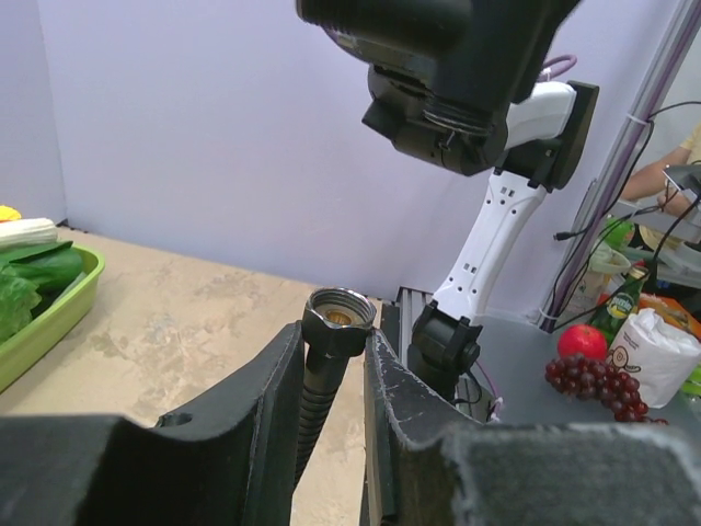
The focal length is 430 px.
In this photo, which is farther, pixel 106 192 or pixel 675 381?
pixel 106 192

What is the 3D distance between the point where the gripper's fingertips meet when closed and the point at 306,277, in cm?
77.1

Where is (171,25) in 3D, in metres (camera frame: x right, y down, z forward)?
(-0.319, -0.413, 0.725)

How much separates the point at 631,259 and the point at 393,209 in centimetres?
71.0

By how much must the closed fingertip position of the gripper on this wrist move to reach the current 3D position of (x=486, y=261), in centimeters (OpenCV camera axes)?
(17.1, -3.1, 38.9)

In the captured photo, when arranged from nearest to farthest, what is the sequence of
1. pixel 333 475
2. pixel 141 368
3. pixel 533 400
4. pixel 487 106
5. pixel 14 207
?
pixel 487 106
pixel 333 475
pixel 141 368
pixel 533 400
pixel 14 207

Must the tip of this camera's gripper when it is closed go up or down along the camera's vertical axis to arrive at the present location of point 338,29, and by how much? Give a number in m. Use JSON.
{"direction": "up", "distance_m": 0.089}

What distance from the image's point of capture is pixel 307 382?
144 mm

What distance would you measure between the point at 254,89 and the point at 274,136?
8.6cm

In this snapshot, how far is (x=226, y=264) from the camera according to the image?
3.020 feet

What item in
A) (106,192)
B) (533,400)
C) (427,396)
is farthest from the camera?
(106,192)

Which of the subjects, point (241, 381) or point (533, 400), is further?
point (533, 400)

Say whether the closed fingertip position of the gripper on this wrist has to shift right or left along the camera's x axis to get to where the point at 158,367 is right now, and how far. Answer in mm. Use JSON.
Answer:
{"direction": "left", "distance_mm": 267}

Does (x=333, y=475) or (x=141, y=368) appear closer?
(x=333, y=475)

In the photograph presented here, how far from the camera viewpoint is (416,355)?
613 mm

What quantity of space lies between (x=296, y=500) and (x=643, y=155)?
0.738 metres

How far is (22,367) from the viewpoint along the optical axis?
0.517m

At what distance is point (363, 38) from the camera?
0.382ft

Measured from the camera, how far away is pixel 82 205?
906mm

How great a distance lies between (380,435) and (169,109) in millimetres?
866

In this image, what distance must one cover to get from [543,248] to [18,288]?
80.7 cm

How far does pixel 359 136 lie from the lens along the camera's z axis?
768mm

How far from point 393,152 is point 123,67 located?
1.691 feet

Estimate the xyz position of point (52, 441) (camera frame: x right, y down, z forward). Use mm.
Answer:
(-23, 13, 32)

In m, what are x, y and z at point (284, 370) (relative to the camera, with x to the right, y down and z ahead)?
(-0.018, 0.025, 0.102)

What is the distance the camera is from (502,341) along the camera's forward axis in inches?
31.21

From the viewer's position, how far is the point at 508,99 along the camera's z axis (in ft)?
0.365
